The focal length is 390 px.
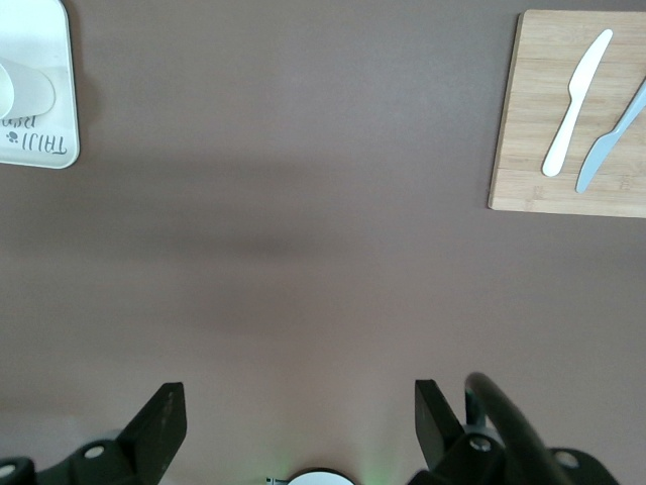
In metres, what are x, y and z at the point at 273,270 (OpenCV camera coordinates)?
(-0.076, 0.038, 0.573)

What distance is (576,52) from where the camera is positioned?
0.46 meters

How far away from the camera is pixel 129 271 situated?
58.4 cm

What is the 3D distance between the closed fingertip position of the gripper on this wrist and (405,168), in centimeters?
41.1

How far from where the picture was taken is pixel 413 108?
19.72 inches

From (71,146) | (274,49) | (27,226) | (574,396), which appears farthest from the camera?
(574,396)

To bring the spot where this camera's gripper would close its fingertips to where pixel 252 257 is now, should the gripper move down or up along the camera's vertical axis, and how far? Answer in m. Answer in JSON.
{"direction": "up", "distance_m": 0.041}

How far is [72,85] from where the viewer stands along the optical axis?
0.50 m

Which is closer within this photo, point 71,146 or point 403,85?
point 403,85

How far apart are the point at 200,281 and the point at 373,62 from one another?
0.39 m

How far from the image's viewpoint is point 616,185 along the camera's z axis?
0.50m

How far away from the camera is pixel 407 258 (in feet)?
1.83

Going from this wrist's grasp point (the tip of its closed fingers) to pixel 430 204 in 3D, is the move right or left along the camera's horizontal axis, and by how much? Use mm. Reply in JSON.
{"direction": "right", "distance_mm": 155}

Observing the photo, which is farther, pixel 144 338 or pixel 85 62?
pixel 144 338

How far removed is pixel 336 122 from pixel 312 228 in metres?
0.15

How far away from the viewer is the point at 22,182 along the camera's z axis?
21.68 inches

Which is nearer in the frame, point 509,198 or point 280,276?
point 509,198

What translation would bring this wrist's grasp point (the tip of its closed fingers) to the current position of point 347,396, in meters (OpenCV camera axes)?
(0.047, 0.187, 0.468)

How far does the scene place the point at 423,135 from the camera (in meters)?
0.51

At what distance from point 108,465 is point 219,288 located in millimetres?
498

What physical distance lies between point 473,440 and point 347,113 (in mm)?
459

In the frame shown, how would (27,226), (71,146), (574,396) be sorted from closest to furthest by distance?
(71,146) → (27,226) → (574,396)

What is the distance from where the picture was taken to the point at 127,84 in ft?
1.66

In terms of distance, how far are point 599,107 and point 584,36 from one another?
8.5 cm

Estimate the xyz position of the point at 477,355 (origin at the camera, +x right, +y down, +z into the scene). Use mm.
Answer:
(235, 171, 600)

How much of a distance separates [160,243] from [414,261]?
0.37m

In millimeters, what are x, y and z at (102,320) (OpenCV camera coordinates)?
(-351, 121, 610)
